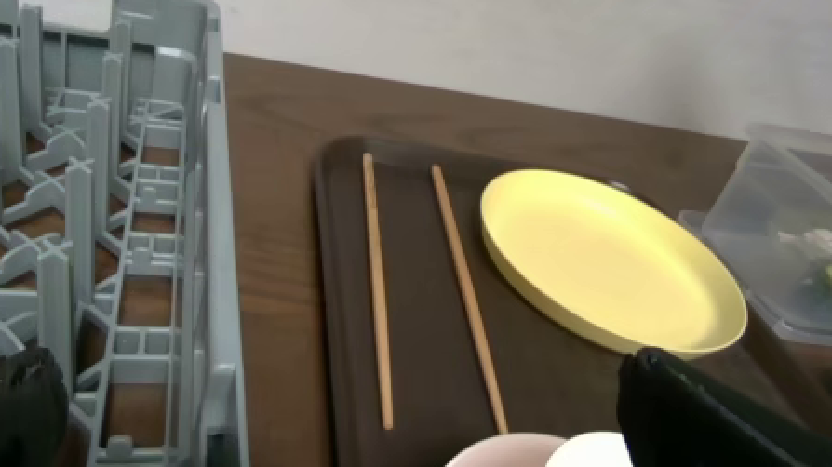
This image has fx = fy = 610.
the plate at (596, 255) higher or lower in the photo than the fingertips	higher
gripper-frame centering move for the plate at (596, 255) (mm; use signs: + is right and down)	187, 175
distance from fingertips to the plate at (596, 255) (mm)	389
